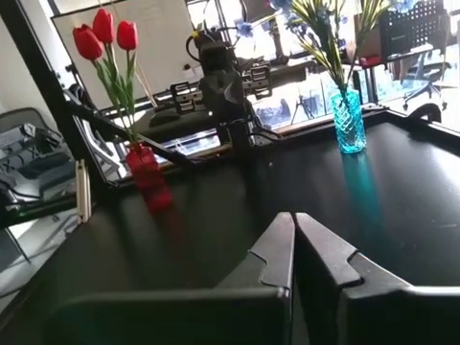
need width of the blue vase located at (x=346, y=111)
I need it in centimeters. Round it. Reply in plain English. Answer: A gripper closing on the blue vase located at (x=346, y=111) needs an opening of about 6cm.
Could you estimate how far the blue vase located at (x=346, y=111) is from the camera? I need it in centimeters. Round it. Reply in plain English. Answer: The distance between the lens and the blue vase located at (x=346, y=111) is 60cm.
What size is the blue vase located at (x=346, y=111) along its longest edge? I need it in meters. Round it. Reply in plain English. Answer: Measured end to end, the blue vase located at (x=346, y=111) is approximately 0.11m.
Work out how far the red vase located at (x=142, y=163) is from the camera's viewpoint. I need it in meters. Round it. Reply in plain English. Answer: From the viewpoint of this photo, the red vase located at (x=142, y=163) is 0.59m away.
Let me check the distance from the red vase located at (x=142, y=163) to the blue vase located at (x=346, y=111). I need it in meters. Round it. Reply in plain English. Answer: Taking depth into account, the red vase located at (x=142, y=163) and the blue vase located at (x=346, y=111) are 0.40m apart.
